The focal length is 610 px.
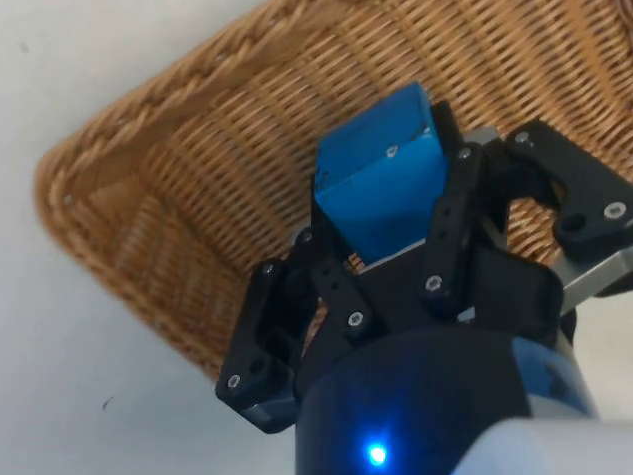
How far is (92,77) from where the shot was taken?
0.986 feet

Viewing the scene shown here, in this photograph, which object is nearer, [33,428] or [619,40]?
[619,40]

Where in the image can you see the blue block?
[380,186]

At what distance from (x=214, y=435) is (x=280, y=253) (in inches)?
7.25

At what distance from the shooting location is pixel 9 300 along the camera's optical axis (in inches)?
14.62

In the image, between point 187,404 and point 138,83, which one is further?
point 187,404

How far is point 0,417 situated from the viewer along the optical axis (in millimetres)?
427

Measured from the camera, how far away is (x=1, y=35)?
0.286 meters

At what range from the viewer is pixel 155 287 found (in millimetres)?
305

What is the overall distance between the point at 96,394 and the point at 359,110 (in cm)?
27.1

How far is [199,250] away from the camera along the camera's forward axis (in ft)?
1.112

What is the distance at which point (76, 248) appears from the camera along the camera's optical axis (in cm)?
27.6

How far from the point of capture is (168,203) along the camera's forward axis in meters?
0.327

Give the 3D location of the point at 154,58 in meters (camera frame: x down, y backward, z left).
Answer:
(-0.087, -0.298, 0.078)

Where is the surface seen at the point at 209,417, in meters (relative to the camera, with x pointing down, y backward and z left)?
(0.132, -0.445, 0.078)

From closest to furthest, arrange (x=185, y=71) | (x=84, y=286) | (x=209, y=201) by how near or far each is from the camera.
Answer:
(x=185, y=71) → (x=209, y=201) → (x=84, y=286)

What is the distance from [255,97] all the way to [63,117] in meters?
0.098

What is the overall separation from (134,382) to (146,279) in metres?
0.147
